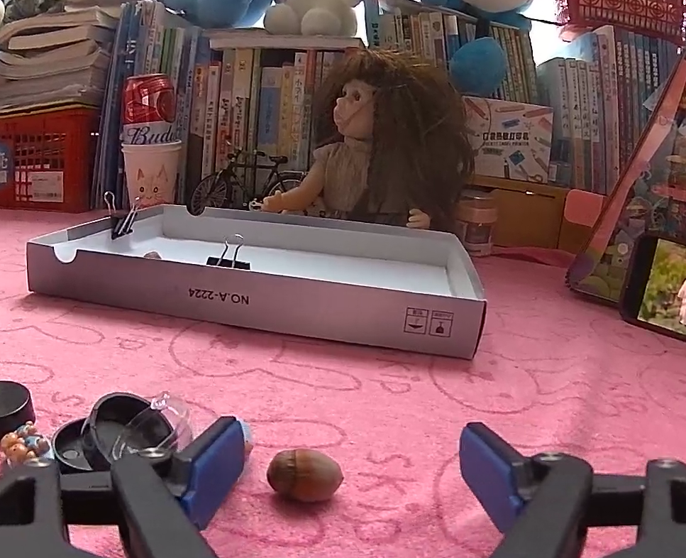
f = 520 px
In the actual world, the point at (x=544, y=426) is how far from the point at (x=210, y=410)? Answer in a sentence. Answer: The point at (x=544, y=426) and the point at (x=210, y=410) are 15.0 centimeters apart.
Measure how far the point at (x=331, y=472) and the point at (x=570, y=21) are from each other. Answer in a sentence. Answer: The distance of the point at (x=331, y=472) from the point at (x=570, y=21) is about 71.4 centimeters.
Would you say the point at (x=331, y=472) or the point at (x=544, y=426) is farther from the camera? Answer in a sentence. Answer: For the point at (x=331, y=472) versus the point at (x=544, y=426), the deeper object is the point at (x=544, y=426).
Range to the point at (x=378, y=528)? Answer in a sentence. Answer: The z-distance from the camera to the point at (x=378, y=528) is 15.5 centimeters.
The point at (x=184, y=223) and the point at (x=210, y=410): which of them is farther from the lens? Answer in a sentence. Answer: Given the point at (x=184, y=223) and the point at (x=210, y=410), the farther one from the lens is the point at (x=184, y=223).
How far is the point at (x=64, y=91) from where the picture was taken? Answer in a sentence. Answer: The z-distance from the camera to the point at (x=64, y=91) is 62.0 centimeters.
Find the depth of the point at (x=570, y=21). Answer in a sentence. Answer: Judging by eye, the point at (x=570, y=21) is 63.5 centimeters from the camera.
